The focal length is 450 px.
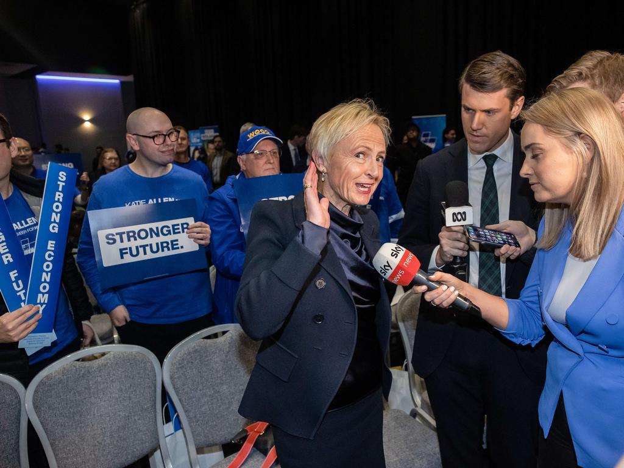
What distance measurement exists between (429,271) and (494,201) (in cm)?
40

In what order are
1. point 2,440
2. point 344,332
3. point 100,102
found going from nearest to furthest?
point 344,332 → point 2,440 → point 100,102

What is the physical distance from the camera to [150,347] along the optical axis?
8.70 ft

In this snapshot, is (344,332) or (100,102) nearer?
(344,332)

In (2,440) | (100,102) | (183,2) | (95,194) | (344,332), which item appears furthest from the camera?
(100,102)

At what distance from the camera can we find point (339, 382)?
1396 millimetres

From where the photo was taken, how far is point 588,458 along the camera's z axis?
51.5 inches

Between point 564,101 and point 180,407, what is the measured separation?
1.94 m

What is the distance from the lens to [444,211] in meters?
1.69

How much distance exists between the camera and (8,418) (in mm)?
1843

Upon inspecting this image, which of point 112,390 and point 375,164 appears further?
point 112,390

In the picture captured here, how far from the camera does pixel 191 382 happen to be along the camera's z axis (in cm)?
211

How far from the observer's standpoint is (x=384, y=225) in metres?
3.86

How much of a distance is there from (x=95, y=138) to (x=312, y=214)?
18997 millimetres

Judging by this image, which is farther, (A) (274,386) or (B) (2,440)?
(B) (2,440)

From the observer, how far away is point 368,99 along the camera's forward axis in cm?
172

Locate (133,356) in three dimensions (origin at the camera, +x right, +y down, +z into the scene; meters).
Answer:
(-0.80, 0.55, 2.05)

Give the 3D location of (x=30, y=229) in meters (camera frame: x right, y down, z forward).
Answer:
(-1.31, -0.02, 2.11)

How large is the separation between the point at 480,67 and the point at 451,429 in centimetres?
151

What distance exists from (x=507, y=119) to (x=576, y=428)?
3.82 feet

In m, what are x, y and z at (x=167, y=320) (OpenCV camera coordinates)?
(-0.84, 0.51, 2.64)

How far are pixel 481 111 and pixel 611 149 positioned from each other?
0.67 m

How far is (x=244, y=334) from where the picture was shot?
2252 mm
